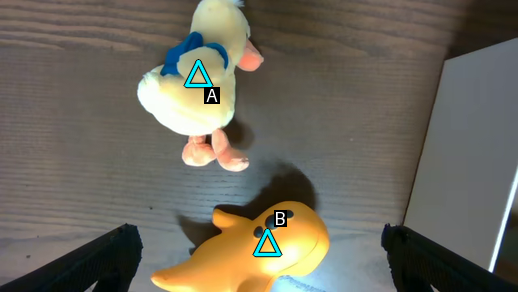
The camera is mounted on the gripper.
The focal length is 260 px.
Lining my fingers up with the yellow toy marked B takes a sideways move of 0.6 centimeters to the right.
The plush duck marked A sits 12.5 centimeters from the gripper's fingertips.
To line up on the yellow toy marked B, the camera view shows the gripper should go down.
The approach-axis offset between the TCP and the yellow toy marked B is 8.6 centimeters.
